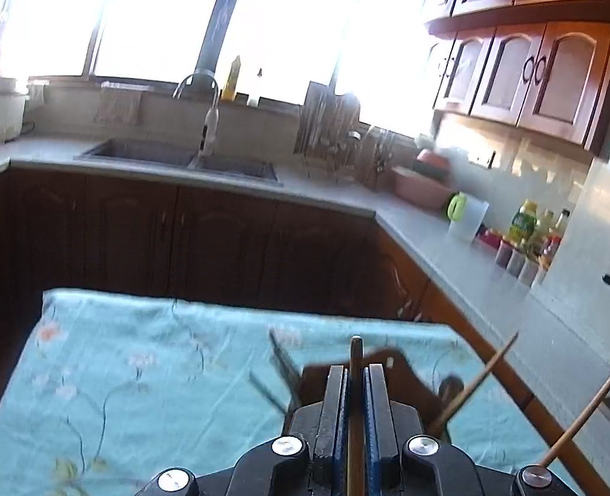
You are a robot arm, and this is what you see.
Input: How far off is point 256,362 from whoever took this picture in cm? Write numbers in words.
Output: Fifty-two centimetres
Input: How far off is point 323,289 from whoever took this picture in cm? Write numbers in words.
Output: One hundred forty-four centimetres
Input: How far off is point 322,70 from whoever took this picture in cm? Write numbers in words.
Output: One hundred seventy-nine centimetres
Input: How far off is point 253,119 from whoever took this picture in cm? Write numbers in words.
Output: One hundred sixty-four centimetres
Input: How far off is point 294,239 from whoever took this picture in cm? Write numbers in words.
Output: One hundred thirty-four centimetres
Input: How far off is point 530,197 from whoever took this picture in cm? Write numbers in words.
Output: One hundred twenty-five centimetres
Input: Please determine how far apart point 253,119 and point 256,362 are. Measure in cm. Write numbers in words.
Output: One hundred thirty-six centimetres
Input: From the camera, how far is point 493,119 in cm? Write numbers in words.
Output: One hundred thirteen centimetres
